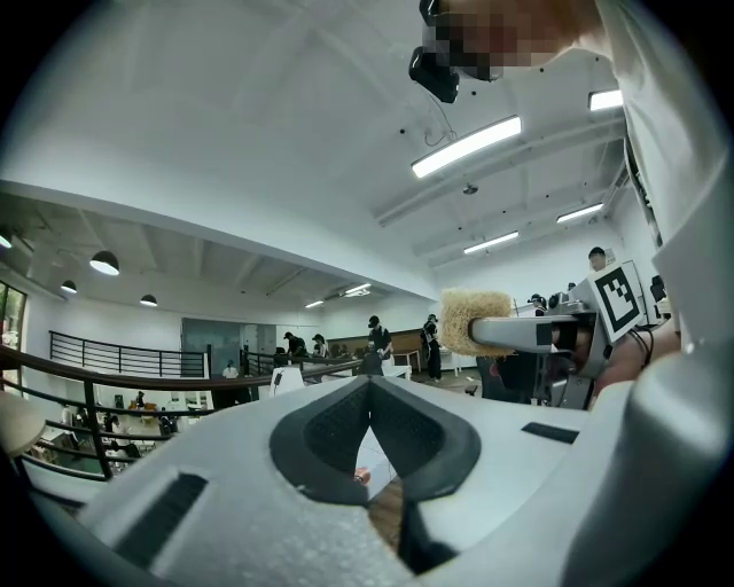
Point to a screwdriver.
I'd need a view that shows the screwdriver, and this one doesn't.
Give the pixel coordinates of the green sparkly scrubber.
I can't find the green sparkly scrubber in this picture.
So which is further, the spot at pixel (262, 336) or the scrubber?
the spot at pixel (262, 336)
